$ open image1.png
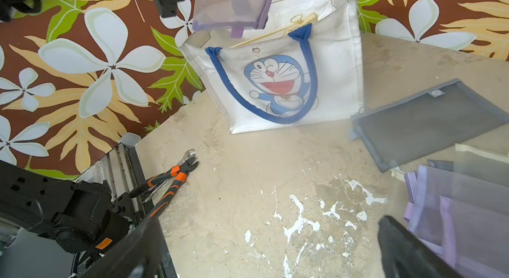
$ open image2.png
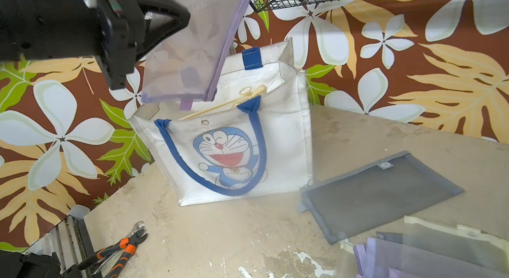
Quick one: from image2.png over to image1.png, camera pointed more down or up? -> down
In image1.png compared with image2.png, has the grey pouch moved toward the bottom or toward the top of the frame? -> toward the top
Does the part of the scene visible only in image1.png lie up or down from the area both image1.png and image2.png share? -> down
